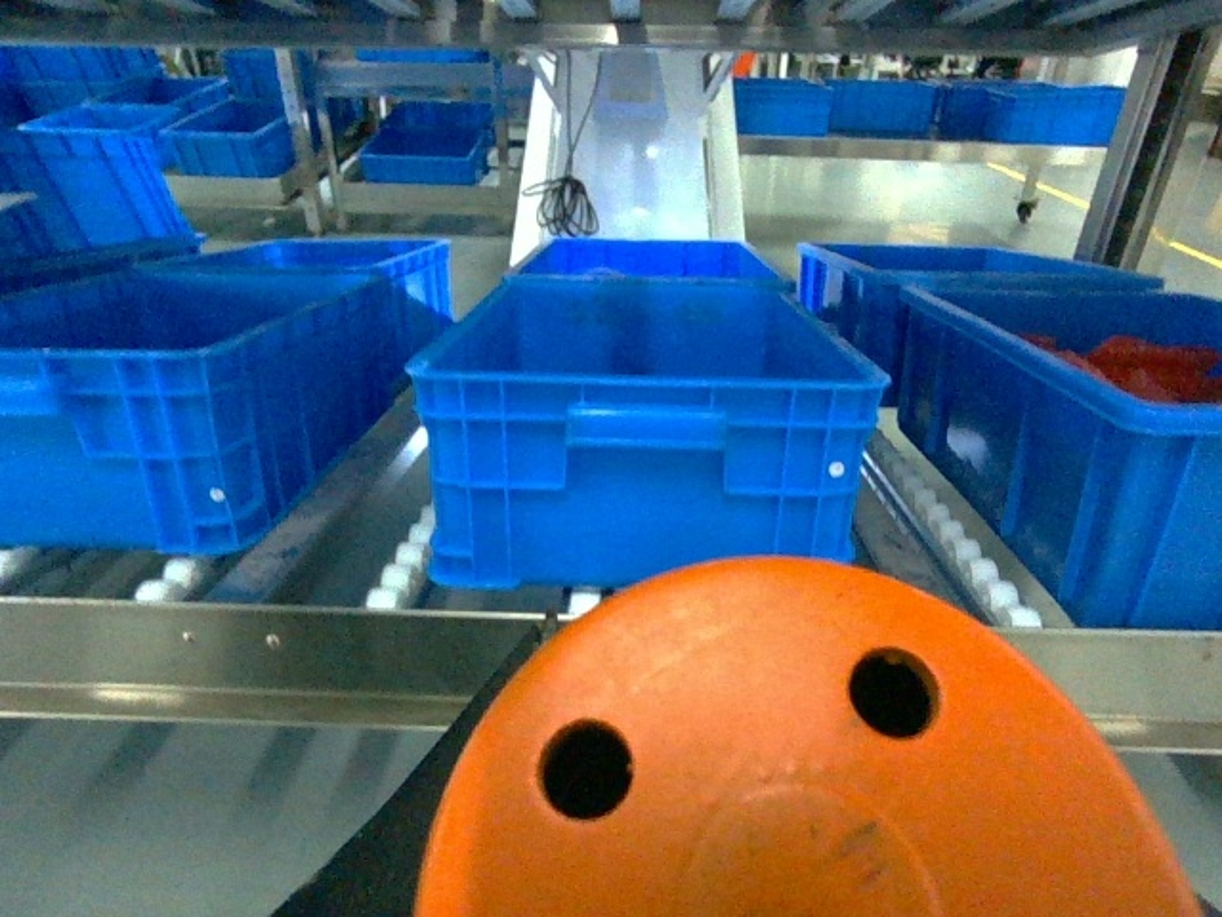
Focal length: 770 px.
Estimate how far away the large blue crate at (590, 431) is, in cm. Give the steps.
True size ≈ 29.4 cm
Edges: (429, 434), (872, 426)
Size in pixels = sqrt((872 - 429)^2 + (434 - 426)^2) = 443 px
Distance from the camera = focal length * true size / size in pixels = 770 * 29.4 / 443 = 51.1 cm
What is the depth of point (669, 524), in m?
0.539
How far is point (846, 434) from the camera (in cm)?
51.0
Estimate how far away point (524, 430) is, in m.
0.510
